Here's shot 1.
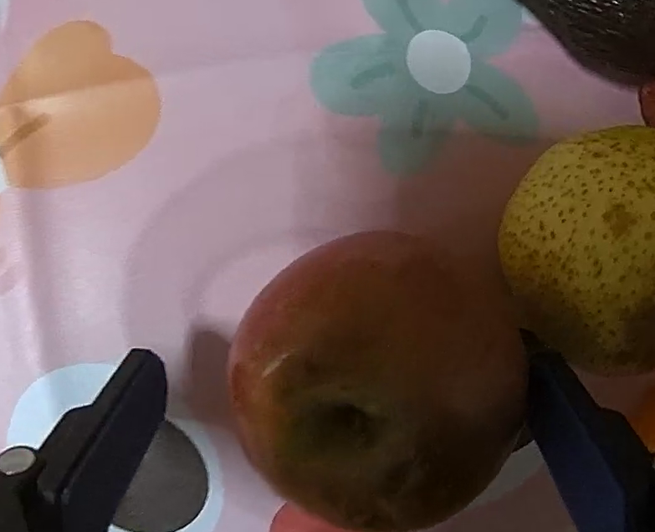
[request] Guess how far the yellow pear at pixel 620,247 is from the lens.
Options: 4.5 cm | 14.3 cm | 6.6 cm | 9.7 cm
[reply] 9.7 cm
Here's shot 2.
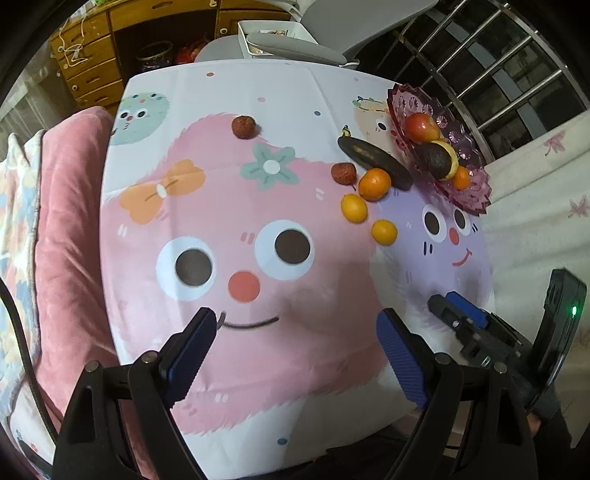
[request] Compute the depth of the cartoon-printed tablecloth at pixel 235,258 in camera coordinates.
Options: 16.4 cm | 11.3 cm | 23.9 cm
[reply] 23.9 cm
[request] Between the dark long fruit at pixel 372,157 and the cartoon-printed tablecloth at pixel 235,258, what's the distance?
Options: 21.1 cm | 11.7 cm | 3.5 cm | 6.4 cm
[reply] 21.1 cm
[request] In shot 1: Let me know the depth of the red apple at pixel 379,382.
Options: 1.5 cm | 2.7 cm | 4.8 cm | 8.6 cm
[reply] 8.6 cm
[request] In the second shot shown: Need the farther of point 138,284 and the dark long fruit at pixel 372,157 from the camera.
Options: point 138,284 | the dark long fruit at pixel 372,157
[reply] the dark long fruit at pixel 372,157
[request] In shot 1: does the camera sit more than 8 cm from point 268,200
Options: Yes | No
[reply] Yes
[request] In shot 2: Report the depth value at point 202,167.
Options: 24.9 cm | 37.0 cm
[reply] 24.9 cm
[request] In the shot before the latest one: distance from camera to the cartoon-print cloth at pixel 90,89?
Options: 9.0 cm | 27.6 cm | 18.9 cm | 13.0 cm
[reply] 13.0 cm
